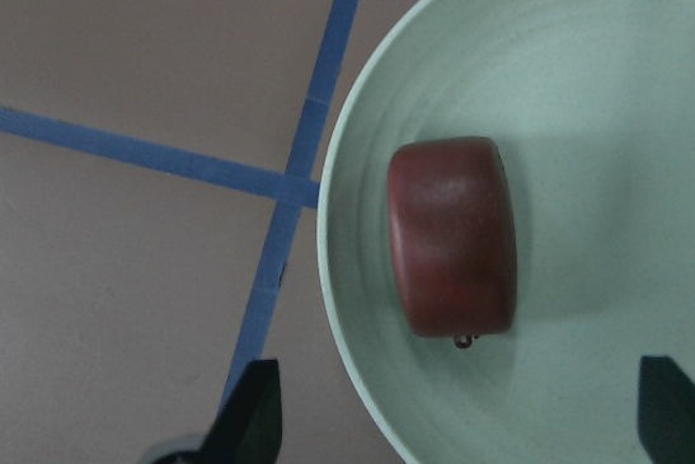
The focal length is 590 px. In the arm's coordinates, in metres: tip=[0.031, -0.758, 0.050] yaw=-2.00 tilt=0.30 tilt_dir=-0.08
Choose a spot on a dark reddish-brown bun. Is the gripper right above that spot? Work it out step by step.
Dark reddish-brown bun: at (455, 235)
Going straight down, the gripper lands at: (458, 353)
Offset right in the picture: about 0.002 m
Offset up in the picture: about 0.037 m
Picture right, in the arm's axes = (cos(yaw), sin(yaw)) = (cos(-2.00), sin(-2.00)) = (-0.416, -0.909)
Picture up, in the arm's axes = (-sin(yaw), cos(yaw)) = (0.909, -0.416)
Move = offset right * picture right + offset up * picture up = 0.002 * (-0.416, -0.909) + 0.037 * (0.909, -0.416) = (0.033, -0.017) m
Target = tip + move = (0.031, -0.758) + (0.033, -0.017) = (0.064, -0.775) m
Distance to move = sqrt(0.033^2 + (-0.017)^2) = 0.037 m
Lined up (within 0.02 m)? 0.037 >= 0.02, so no
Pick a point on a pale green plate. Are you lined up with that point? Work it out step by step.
Pale green plate: at (660, 108)
Going straight down, the gripper lands at: (458, 353)
Offset right in the picture: about 0.072 m
Offset up in the picture: about 0.081 m
Picture right, in the arm's axes = (cos(yaw), sin(yaw)) = (cos(-2.00), sin(-2.00)) = (-0.416, -0.909)
Picture up, in the arm's axes = (-sin(yaw), cos(yaw)) = (0.909, -0.416)
Move = offset right * picture right + offset up * picture up = 0.072 * (-0.416, -0.909) + 0.081 * (0.909, -0.416) = (0.044, -0.099) m
Target = tip + move = (0.031, -0.758) + (0.044, -0.099) = (0.075, -0.857) m
Distance to move = sqrt(0.044^2 + (-0.099)^2) = 0.108 m
Lined up (within 0.02 m)? 0.108 >= 0.02, so no
